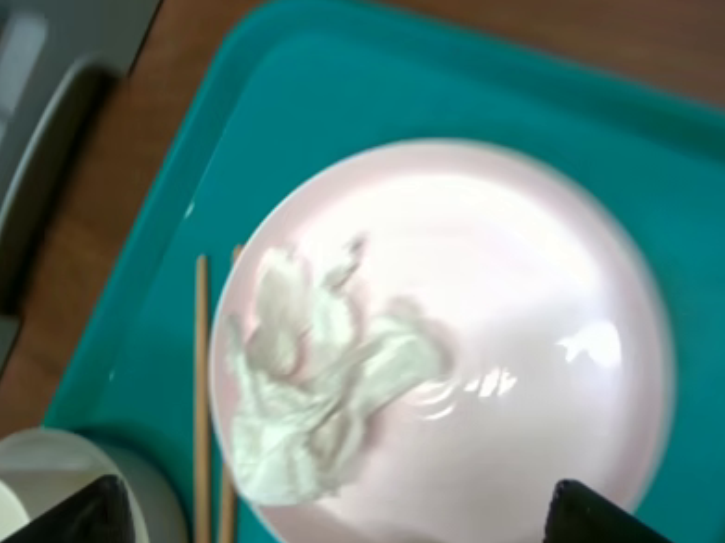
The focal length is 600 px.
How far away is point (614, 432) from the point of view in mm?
226

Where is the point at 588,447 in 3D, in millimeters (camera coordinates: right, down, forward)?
(86, 67, 231)

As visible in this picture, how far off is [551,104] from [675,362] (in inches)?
4.64

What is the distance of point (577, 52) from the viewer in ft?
0.880

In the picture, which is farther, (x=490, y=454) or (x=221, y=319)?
(x=221, y=319)

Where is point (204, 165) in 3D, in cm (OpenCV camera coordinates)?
(-8.3, -5.5, 31.3)

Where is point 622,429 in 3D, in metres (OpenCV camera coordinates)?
(0.096, 0.058, 0.224)

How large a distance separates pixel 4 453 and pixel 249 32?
0.759 ft

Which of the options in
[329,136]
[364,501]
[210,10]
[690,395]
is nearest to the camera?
[690,395]

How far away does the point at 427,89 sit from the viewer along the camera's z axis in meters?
0.283

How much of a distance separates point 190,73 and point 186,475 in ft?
0.700

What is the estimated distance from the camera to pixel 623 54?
26.2cm

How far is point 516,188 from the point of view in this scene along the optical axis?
0.818 feet

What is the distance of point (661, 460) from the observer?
23.3 centimetres

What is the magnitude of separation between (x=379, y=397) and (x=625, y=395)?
97 millimetres

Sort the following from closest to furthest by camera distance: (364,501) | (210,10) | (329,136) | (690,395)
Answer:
(690,395) < (364,501) < (329,136) < (210,10)

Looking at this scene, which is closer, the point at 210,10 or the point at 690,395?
the point at 690,395

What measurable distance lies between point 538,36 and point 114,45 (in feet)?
0.733

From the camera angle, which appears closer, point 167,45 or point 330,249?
point 330,249

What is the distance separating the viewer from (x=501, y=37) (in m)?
0.279

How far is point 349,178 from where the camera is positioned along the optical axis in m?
0.270

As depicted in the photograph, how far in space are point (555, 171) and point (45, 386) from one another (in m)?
0.288

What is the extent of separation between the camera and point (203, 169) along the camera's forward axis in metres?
0.313
